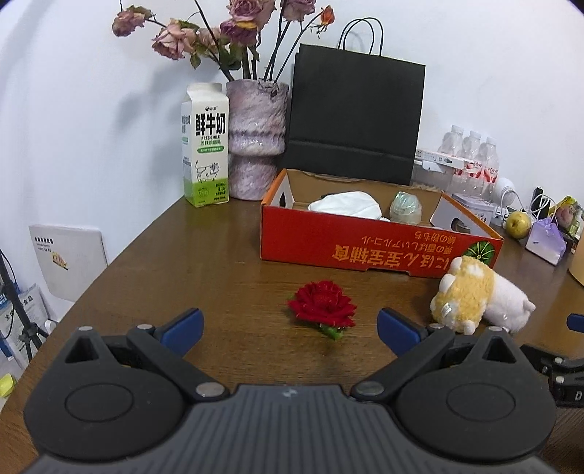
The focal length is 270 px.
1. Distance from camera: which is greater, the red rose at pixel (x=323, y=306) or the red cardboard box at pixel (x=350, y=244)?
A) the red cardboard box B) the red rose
A) the red cardboard box
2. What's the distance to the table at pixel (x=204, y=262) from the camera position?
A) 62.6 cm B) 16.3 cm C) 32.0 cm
C) 32.0 cm
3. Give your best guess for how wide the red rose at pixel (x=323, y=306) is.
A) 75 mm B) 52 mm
B) 52 mm
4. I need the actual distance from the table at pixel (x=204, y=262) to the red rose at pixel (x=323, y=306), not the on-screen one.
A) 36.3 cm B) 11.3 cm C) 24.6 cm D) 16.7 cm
D) 16.7 cm
